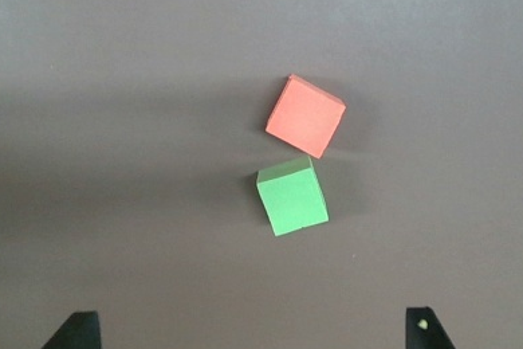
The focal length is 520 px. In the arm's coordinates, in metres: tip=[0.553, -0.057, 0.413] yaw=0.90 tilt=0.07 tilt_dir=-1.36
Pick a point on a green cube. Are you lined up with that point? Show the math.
Green cube: at (290, 191)
Going straight down, the gripper lands at: (290, 126)
Error right in the picture ~ -0.001 m
Error up in the picture ~ -0.067 m
Picture right, in the arm's axes = (cos(yaw), sin(yaw)) = (cos(0.90), sin(0.90)) = (0.622, 0.783)
Picture up, in the arm's axes = (-sin(yaw), cos(yaw)) = (-0.783, 0.622)
Move = error right * picture right + error up * picture up = -0.001 * (0.622, 0.783) + (-0.067) * (-0.783, 0.622) = (0.052, -0.042) m
Target = tip + move = (0.553, -0.057) + (0.052, -0.042) = (0.605, -0.099) m
Length of the move = sqrt(0.052**2 + (-0.042)**2) = 0.067 m
Lined up (within 0.02 m)? 0.067 >= 0.02, so no
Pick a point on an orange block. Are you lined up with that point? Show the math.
Orange block: at (305, 118)
Going straight down, the gripper lands at: (290, 126)
Error right in the picture ~ 0.014 m
Error up in the picture ~ 0.008 m
Picture right, in the arm's axes = (cos(yaw), sin(yaw)) = (cos(0.90), sin(0.90)) = (0.622, 0.783)
Picture up, in the arm's axes = (-sin(yaw), cos(yaw)) = (-0.783, 0.622)
Move = error right * picture right + error up * picture up = 0.014 * (0.622, 0.783) + 0.008 * (-0.783, 0.622) = (0.002, 0.016) m
Target = tip + move = (0.553, -0.057) + (0.002, 0.016) = (0.555, -0.041) m
Length of the move = sqrt(0.002**2 + 0.016**2) = 0.016 m
Lined up (within 0.02 m)? 0.016 < 0.02, so yes
